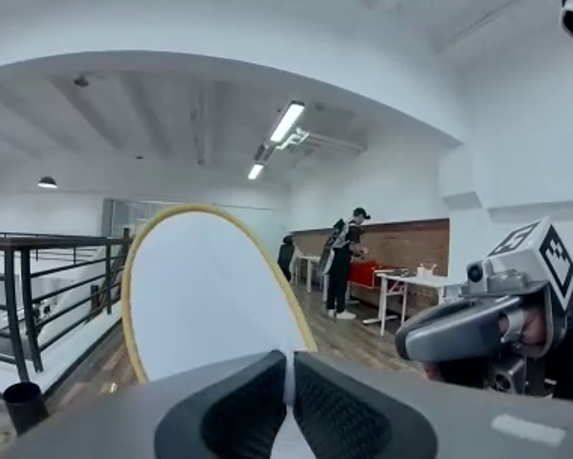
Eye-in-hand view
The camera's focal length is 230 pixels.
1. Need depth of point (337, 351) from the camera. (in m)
2.06 m or so.
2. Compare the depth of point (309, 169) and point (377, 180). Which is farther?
I think point (309, 169).
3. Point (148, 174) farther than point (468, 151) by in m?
Point (148, 174) is 3.51 m farther back.
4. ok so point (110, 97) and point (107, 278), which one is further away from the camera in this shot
Looks like point (110, 97).
